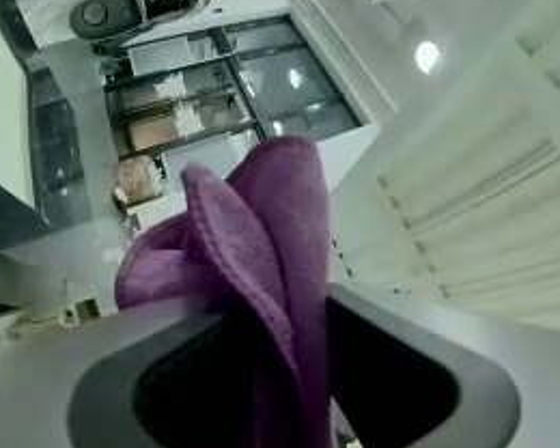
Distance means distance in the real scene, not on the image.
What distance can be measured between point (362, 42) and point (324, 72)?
108.3 cm

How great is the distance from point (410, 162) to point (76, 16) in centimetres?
282.3

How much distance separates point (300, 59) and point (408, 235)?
185.42 inches

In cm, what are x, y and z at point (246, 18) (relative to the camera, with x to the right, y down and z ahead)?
(-73.8, -425.1, 587.7)

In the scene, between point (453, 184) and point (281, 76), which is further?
point (281, 76)

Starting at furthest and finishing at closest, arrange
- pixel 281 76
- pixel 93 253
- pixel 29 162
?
pixel 281 76 > pixel 93 253 > pixel 29 162

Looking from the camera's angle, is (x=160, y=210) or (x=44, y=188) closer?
(x=44, y=188)

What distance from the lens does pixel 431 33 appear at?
13.865 ft

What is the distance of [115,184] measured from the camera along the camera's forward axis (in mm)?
4223

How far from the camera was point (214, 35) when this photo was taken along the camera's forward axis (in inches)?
227.94

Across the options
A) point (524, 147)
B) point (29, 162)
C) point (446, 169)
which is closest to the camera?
point (29, 162)

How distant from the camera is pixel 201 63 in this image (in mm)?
5596

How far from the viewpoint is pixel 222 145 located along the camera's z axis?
5.360 m

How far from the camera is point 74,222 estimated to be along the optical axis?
0.591 meters

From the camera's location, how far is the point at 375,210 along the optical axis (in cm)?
335.4

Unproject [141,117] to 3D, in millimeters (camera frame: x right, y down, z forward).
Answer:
(-2412, -1733, 5145)

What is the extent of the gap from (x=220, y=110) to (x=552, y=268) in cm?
520.9

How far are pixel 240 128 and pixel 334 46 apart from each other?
2.576 metres

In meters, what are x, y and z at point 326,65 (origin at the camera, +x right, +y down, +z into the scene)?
(0.931, -3.099, 5.880)

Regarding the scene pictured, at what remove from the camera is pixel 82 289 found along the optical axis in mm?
560

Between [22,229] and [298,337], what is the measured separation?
0.431 m

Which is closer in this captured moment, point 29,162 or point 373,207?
point 29,162

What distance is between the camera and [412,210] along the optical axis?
2.903 metres
